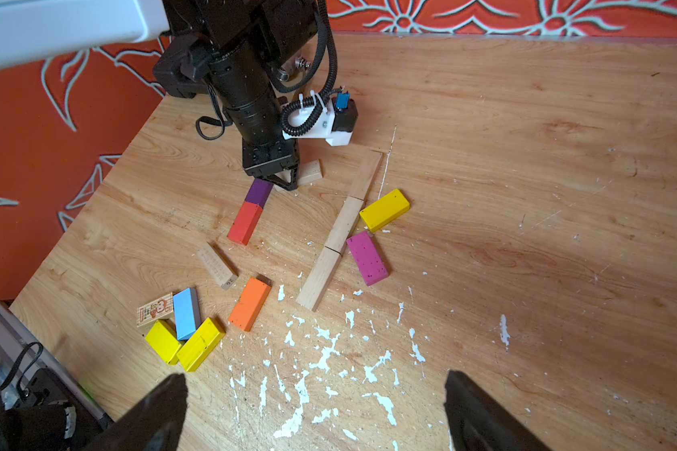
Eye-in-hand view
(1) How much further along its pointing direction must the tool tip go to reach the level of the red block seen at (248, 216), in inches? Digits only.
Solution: 12.4
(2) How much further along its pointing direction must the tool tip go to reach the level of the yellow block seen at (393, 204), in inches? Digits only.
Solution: 10.7
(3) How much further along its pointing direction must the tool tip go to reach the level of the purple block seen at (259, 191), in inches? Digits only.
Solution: 13.6
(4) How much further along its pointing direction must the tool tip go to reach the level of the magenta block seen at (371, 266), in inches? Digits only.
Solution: 8.5
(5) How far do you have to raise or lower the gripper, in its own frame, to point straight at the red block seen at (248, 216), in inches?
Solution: down 2.9
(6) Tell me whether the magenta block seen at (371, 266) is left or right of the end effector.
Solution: right
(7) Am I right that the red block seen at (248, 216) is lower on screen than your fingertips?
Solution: no
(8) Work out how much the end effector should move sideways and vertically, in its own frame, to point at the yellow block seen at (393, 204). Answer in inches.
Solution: right 3.9 and down 1.5
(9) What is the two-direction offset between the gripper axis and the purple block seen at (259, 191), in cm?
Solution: left 9.4 and down 4.7
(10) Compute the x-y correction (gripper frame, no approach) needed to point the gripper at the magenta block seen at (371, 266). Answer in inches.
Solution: right 2.5 and down 3.7
